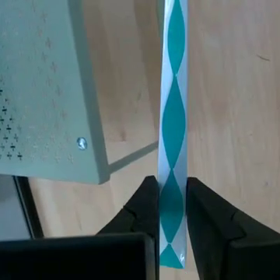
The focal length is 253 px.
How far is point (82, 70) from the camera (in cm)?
16.1
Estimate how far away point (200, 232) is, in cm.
7.9
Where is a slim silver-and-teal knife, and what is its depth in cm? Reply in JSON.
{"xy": [172, 93], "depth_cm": 9.7}
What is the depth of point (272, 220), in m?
0.280
